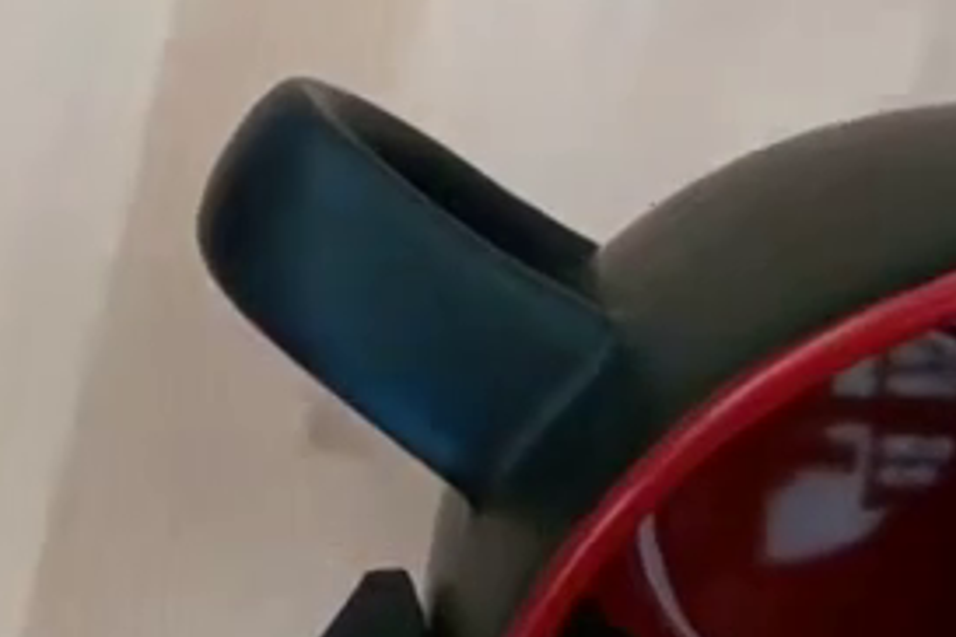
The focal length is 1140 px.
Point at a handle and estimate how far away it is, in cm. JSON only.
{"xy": [383, 264], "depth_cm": 8.2}
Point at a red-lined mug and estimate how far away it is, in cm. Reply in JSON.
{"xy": [954, 428], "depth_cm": 12.2}
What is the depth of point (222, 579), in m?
0.23
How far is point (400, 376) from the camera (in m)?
0.08
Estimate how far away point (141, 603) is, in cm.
22.7
